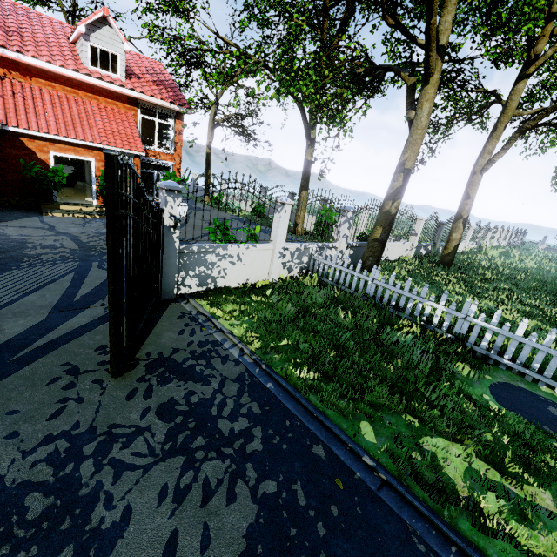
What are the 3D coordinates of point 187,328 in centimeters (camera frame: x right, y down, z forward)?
(-179, 99, 549)

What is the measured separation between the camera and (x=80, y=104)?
46.4ft

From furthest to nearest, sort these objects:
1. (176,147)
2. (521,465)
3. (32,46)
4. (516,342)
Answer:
(176,147), (32,46), (516,342), (521,465)

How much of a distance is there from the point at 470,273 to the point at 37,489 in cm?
1550

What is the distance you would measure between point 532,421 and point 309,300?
4641 mm

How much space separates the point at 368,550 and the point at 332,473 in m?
0.71

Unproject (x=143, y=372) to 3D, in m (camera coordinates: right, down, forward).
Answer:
(-2.01, 1.39, 4.14)

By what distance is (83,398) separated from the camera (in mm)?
3523

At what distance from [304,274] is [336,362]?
5013 millimetres

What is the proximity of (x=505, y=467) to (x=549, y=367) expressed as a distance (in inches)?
127

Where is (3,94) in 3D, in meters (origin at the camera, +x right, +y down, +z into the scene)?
(-11.95, -8.01, 12.12)

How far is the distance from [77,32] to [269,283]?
646 inches

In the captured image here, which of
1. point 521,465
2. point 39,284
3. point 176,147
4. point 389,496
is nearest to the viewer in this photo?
point 389,496

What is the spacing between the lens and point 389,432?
12.7ft

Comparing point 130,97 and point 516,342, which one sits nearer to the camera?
point 516,342

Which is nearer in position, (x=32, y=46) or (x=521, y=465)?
(x=521, y=465)

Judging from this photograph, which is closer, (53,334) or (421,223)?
(53,334)

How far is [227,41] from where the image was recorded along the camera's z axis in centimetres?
1375

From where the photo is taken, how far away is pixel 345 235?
10.5 m

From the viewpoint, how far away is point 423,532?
2.75 meters

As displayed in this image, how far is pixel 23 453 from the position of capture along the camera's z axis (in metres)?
2.78

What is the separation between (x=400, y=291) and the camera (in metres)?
7.42

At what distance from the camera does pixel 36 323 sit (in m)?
4.80
